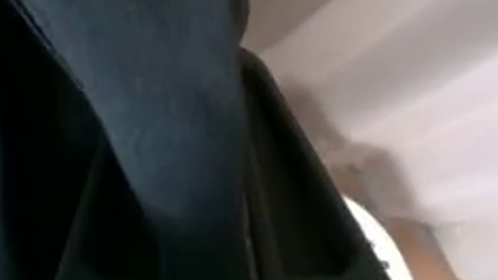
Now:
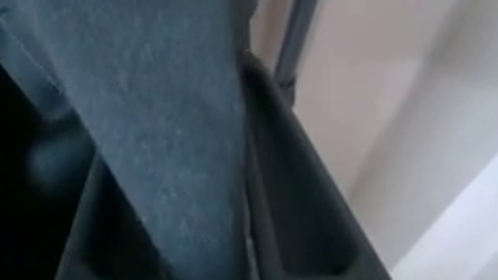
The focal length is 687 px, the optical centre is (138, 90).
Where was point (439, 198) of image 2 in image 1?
out of view
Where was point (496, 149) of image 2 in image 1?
out of view
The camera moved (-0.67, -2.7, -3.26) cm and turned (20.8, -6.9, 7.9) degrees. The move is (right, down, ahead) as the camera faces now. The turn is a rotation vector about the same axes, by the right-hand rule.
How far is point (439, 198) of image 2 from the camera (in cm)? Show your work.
Same point in image 1: out of view, so can't triangulate
Depth ≈ 90.3 cm
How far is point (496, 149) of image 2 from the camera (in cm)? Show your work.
Same point in image 1: out of view, so can't triangulate
Depth ≈ 78.3 cm
